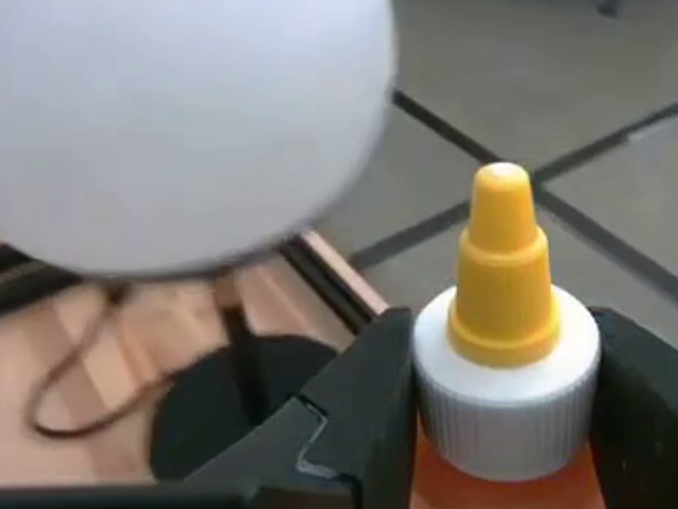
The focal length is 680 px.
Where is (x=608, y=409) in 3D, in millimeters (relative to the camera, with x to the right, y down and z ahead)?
(35, 20, 84)

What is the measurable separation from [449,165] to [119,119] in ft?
6.634

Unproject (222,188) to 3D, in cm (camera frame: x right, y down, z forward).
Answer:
(-4.0, -2.3, 24.6)

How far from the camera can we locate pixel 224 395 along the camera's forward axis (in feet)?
1.649

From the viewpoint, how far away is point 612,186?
6.734ft

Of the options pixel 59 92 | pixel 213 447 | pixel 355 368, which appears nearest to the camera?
pixel 355 368

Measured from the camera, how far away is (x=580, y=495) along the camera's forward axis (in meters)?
0.091

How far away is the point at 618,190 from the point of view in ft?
6.668

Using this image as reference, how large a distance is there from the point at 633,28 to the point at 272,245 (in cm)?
311.3

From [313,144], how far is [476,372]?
17.6 cm

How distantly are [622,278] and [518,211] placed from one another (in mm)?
1844

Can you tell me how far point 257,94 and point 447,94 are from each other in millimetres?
2409

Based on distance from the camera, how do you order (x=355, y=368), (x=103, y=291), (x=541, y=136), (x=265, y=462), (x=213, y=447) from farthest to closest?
1. (x=541, y=136)
2. (x=103, y=291)
3. (x=213, y=447)
4. (x=355, y=368)
5. (x=265, y=462)

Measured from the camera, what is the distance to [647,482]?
7.3 centimetres

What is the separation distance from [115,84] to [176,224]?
0.055 metres

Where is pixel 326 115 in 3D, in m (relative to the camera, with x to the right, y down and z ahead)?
(-0.004, -0.051, 0.249)

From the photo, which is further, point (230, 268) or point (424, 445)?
point (230, 268)

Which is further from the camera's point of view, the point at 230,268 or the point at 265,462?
the point at 230,268

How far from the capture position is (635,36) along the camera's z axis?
9.226 ft

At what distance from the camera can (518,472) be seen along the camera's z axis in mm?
88

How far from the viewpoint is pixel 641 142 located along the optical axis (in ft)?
7.270

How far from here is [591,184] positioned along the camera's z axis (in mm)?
2069

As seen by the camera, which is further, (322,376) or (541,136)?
(541,136)
